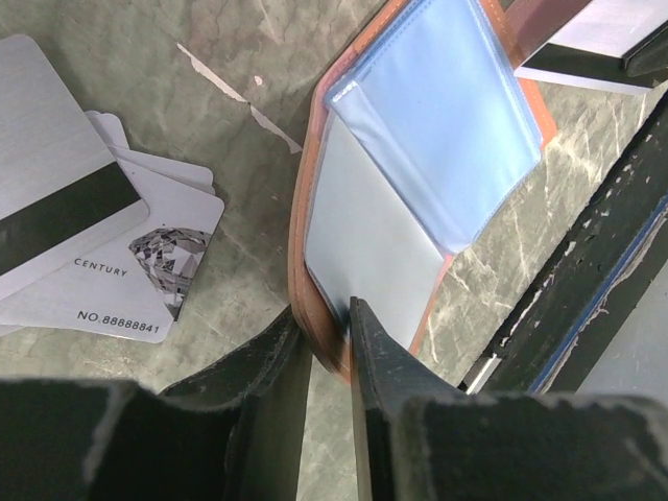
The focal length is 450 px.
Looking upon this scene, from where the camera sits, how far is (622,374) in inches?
14.42

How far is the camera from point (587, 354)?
317 millimetres

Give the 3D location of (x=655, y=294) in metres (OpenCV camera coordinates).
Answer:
(0.253, 0.035, 0.342)

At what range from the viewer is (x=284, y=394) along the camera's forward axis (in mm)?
87

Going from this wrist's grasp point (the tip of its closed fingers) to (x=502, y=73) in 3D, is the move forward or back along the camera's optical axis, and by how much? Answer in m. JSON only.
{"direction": "forward", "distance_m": 0.029}

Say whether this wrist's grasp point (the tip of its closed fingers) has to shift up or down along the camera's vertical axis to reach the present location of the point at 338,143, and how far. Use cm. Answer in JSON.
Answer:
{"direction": "up", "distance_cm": 5.4}

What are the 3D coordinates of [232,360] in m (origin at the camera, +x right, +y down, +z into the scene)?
(-0.020, 0.022, 0.090)

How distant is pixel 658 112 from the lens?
26.3cm

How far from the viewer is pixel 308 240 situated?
14.3cm

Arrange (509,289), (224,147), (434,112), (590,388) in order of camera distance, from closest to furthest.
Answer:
(224,147)
(434,112)
(509,289)
(590,388)

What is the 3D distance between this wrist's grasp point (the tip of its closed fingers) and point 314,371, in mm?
63

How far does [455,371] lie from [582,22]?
180 millimetres

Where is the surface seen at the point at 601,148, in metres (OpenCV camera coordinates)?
(0.151, -0.057, 0.247)

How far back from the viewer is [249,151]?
151mm

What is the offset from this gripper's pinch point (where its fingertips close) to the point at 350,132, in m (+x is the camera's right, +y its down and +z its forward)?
(0.006, -0.058, 0.003)

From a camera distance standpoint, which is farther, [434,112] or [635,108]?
[635,108]

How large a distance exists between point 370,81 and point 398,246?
0.061m

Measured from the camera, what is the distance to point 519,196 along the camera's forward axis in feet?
0.743

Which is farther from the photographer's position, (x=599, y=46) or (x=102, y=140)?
(x=599, y=46)

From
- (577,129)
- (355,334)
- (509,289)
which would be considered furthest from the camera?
(509,289)

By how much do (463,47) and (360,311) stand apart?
0.109m

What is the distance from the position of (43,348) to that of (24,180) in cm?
5.4

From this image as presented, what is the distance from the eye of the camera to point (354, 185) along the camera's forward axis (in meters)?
0.155

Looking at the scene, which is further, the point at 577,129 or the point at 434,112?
the point at 577,129

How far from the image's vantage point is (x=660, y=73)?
179 millimetres

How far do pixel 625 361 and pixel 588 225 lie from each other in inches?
6.57

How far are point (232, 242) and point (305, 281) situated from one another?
35mm
